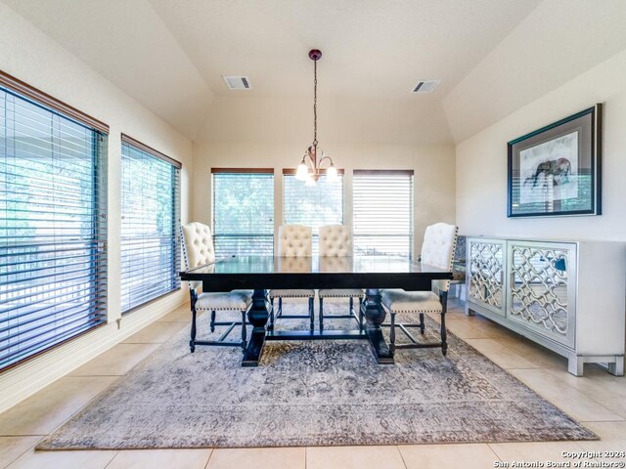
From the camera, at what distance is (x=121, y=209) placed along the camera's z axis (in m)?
2.72

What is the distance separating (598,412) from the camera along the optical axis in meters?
1.60

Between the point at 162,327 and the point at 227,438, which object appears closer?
the point at 227,438

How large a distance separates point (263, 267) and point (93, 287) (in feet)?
5.17

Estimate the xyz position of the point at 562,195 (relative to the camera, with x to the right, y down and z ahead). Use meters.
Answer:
(2.40, -0.37, 2.59)

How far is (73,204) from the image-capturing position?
2201 mm

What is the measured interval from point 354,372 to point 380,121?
135 inches

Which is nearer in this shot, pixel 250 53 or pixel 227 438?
pixel 227 438

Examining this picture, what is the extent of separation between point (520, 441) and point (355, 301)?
2703 millimetres

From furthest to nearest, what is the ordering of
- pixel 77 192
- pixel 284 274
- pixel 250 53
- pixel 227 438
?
pixel 250 53
pixel 77 192
pixel 284 274
pixel 227 438

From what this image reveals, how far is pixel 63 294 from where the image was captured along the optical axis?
81.9 inches

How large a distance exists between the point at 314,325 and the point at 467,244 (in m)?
2.13

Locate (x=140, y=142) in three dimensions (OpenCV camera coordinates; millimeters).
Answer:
(-1908, -1022, 2980)

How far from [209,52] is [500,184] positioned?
376cm

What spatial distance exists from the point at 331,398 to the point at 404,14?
120 inches

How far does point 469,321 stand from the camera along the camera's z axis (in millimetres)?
3203

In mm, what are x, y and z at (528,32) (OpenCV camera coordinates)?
(1915, -1794, 2395)

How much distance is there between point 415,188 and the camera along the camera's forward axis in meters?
4.38

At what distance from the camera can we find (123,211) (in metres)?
2.76

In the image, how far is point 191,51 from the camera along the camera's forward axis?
276cm

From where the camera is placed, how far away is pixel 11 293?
1.71 metres

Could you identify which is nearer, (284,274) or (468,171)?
(284,274)

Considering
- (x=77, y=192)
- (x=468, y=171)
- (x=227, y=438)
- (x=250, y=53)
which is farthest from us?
(x=468, y=171)
